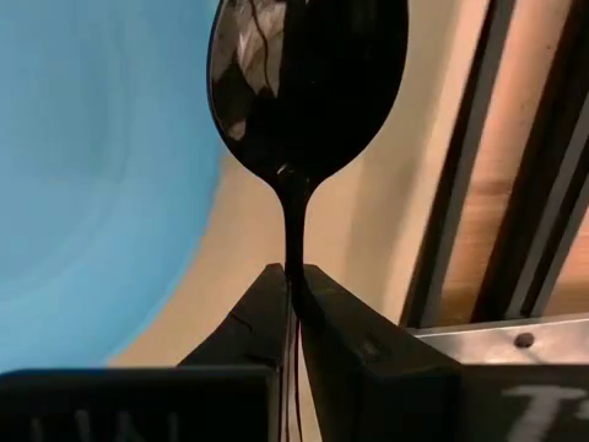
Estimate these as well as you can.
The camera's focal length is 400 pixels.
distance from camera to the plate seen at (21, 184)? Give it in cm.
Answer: Looks like 15.9 centimeters.
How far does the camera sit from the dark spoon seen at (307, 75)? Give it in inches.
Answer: About 3.8 inches from the camera.
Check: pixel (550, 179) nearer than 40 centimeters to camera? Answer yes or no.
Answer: yes
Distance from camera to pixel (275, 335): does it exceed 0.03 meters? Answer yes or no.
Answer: yes
